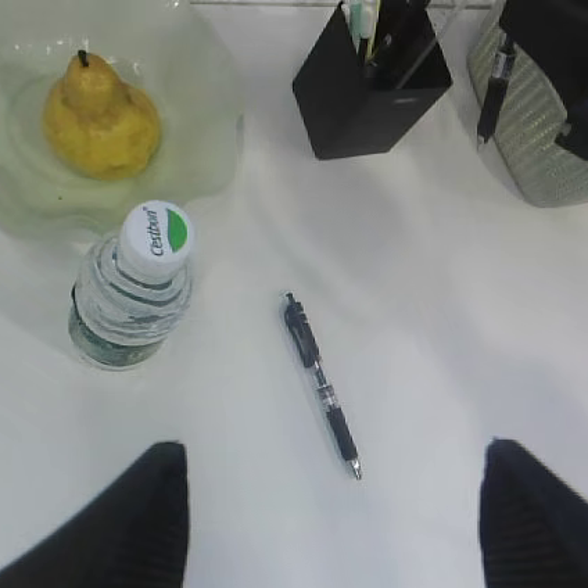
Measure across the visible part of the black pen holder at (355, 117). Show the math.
Actual size ≈ 10.0 cm
Edges: (306, 58), (414, 123)
Size in pixels = √((414 - 306)² + (123 - 58)²) = 126 px
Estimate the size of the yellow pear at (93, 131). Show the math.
Actual size ≈ 6.7 cm
Edges: (67, 164), (130, 86)
Size in pixels = √((130 - 67)² + (164 - 86)²) = 100 px
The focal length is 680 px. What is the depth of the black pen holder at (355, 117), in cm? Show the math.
Depth = focal length × actual size / size in pixels = 680 × 10.0 / 126 = 54.0 cm
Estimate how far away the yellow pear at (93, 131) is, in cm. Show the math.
Depth = focal length × actual size / size in pixels = 680 × 6.7 / 100 = 45.6 cm
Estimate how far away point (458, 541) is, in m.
0.52
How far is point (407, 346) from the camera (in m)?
0.55
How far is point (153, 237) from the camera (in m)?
0.31
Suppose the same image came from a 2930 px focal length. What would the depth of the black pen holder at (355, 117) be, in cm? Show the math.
Depth = focal length × actual size / size in pixels = 2930 × 10.0 / 126 = 232.5 cm
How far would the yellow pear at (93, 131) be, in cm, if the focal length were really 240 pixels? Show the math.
Depth = focal length × actual size / size in pixels = 240 × 6.7 / 100 = 16.1 cm
